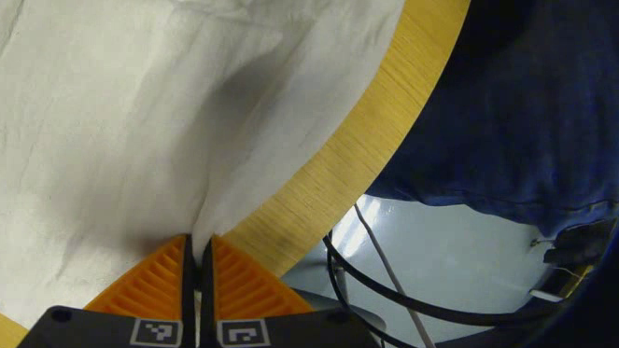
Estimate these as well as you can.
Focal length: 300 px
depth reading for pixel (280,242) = 16.2 centimeters
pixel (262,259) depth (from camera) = 16.1 centimeters
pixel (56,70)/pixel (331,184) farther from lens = Pixel (331,184)
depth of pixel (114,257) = 13.0 centimeters
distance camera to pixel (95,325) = 6.0 centimeters
